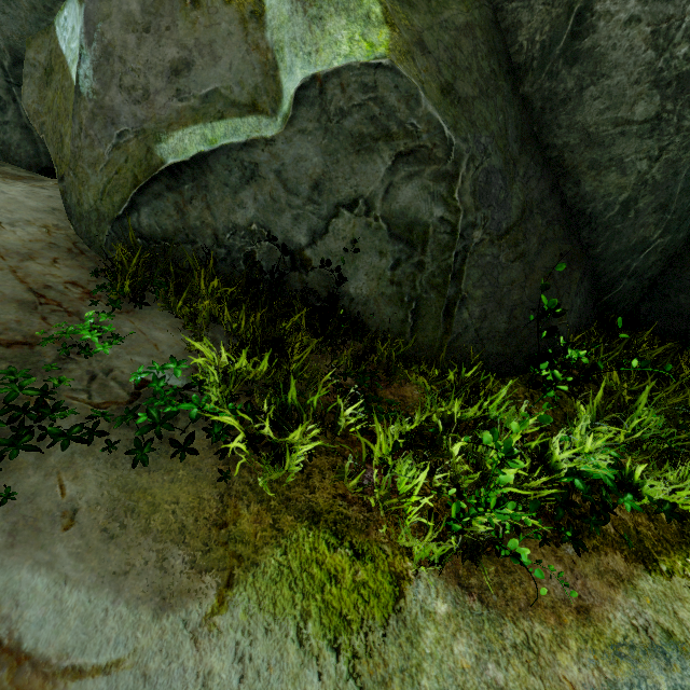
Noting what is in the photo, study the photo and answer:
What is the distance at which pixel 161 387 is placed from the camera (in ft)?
7.70

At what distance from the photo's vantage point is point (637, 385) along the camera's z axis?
3139 mm

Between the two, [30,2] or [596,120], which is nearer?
[596,120]

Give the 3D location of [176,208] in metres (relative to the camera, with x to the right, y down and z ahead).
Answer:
(-1.66, -1.34, 3.40)

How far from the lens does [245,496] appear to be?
208cm

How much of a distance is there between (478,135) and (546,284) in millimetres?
1452

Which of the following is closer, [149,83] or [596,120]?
[149,83]

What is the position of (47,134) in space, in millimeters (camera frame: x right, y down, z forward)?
(-3242, -2301, 3766)

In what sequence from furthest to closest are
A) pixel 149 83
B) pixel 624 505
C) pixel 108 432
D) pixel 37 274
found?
pixel 149 83
pixel 37 274
pixel 624 505
pixel 108 432

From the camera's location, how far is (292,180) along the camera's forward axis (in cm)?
321

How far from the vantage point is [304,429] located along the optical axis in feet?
7.81

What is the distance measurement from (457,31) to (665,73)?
6.15 ft

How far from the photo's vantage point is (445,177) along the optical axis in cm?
305

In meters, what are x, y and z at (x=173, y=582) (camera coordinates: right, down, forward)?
(-0.86, 1.18, 1.72)

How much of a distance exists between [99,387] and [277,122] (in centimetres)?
258

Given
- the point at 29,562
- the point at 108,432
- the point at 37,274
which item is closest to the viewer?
the point at 29,562

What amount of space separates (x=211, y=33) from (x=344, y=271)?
2.35 meters

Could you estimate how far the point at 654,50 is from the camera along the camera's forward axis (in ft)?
9.84

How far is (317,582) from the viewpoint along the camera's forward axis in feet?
6.12

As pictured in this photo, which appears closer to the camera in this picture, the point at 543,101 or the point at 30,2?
the point at 543,101

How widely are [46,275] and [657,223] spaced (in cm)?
604

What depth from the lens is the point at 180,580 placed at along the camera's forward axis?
1.73 meters

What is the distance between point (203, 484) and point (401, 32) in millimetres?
3610
